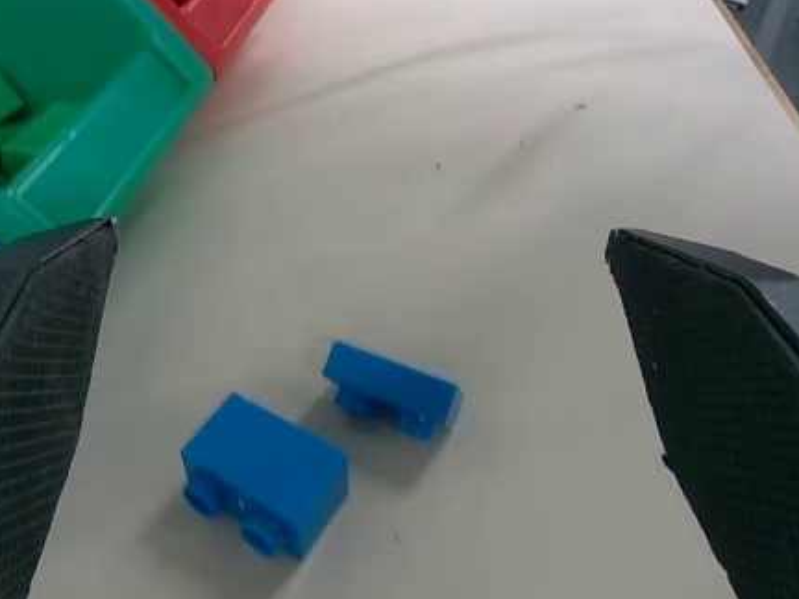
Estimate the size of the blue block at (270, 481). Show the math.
Actual size ≈ 3.4 cm
Edge pixels: (197, 433), (329, 519)
Apparent size = sqrt((329 - 197)^2 + (519 - 433)^2) = 158 px
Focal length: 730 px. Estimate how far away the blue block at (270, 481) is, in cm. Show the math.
Depth = focal length * actual size / apparent size = 730 * 3.4 / 158 = 15.7 cm
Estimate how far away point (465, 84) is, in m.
0.311
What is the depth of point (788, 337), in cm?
6.8
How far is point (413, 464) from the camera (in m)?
0.170
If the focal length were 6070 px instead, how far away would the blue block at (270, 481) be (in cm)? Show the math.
Depth = focal length * actual size / apparent size = 6070 * 3.4 / 158 = 130.6 cm
